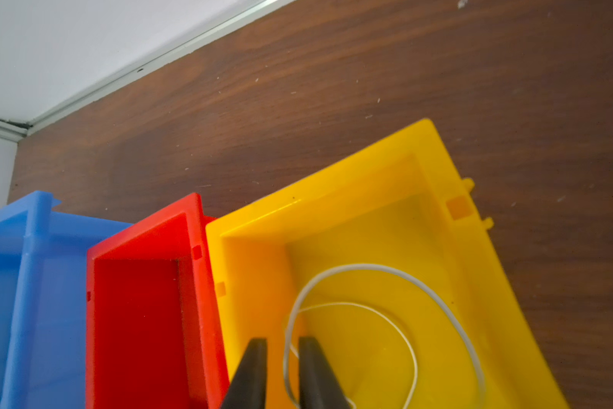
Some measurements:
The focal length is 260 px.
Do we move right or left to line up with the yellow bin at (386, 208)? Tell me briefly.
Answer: right
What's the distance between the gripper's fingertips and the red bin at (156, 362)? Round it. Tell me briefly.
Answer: Estimated at 7 inches.
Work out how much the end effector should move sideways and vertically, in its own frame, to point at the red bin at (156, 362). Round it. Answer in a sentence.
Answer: Go 4 inches left and 5 inches down.
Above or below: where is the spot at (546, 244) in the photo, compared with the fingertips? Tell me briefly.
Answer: In the photo, the spot at (546, 244) is above the fingertips.
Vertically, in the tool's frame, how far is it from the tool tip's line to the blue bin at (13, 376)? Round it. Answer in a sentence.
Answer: Nudge it 3 inches down.
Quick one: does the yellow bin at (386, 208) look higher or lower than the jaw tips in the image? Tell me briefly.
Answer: The yellow bin at (386, 208) is higher in the image.
